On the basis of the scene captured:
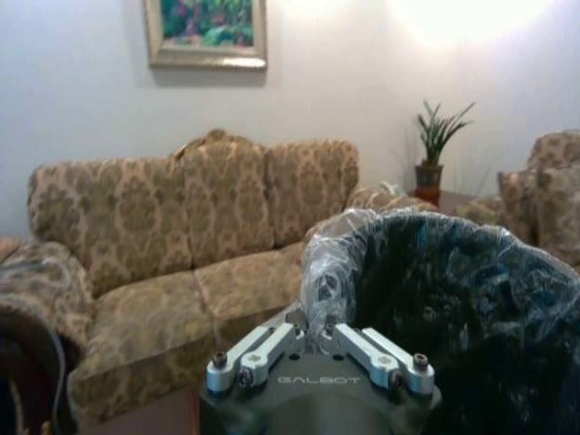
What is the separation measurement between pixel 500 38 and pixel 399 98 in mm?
977

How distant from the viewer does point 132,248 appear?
5.428 feet

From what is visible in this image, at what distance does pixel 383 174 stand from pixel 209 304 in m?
2.052

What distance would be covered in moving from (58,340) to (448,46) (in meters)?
3.538

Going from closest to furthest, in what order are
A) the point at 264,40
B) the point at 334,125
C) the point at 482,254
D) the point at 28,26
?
the point at 482,254 < the point at 28,26 < the point at 264,40 < the point at 334,125

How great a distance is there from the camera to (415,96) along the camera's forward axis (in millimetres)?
2928

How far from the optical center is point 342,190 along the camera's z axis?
2238 millimetres

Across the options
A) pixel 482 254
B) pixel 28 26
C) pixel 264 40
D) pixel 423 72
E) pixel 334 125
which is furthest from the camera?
pixel 423 72

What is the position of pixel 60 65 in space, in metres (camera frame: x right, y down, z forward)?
(-1.299, -0.642, 1.695)

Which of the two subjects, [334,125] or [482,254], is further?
[334,125]

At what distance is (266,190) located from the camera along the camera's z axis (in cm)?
201.6

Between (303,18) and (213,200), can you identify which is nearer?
(213,200)

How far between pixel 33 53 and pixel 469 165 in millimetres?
3665

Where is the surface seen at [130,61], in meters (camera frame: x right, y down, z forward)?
(-0.980, -0.721, 1.842)

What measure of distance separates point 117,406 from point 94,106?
1.332 metres

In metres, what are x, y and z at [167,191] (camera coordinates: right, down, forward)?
(-0.720, -0.114, 1.754)

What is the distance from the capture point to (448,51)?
3042mm

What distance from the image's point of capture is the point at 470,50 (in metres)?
2.983

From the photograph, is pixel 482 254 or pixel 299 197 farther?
pixel 299 197

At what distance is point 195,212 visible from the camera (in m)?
1.816

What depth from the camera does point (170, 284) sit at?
1.606 meters

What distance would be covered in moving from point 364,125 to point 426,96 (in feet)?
2.723

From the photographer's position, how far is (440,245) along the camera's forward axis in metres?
0.286
